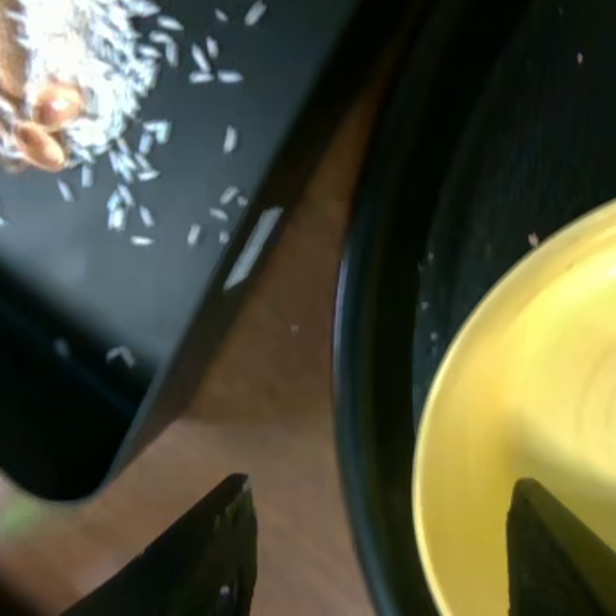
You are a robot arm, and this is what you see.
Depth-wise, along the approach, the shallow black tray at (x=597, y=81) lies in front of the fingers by 7.1 centimeters.
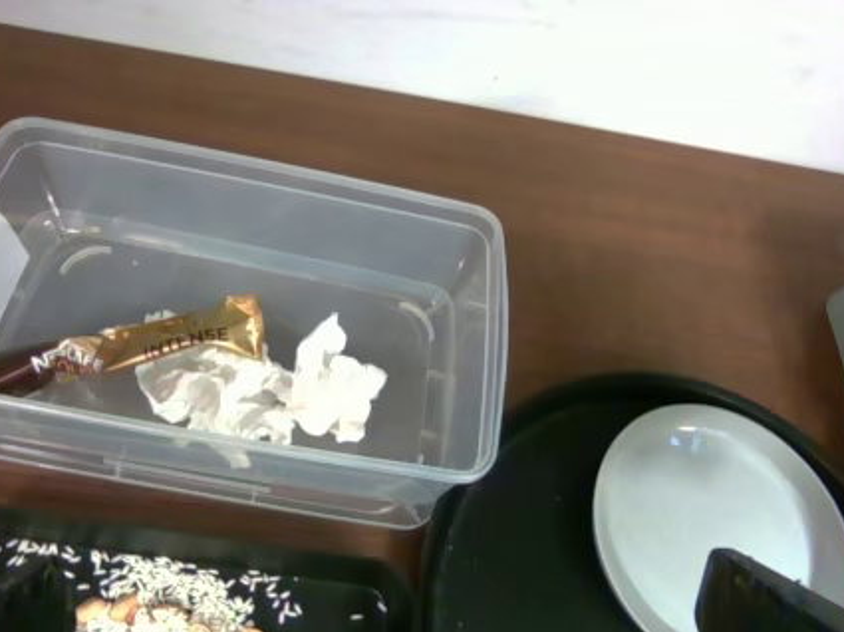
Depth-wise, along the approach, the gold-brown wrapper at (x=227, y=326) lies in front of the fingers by 30.2 centimeters.
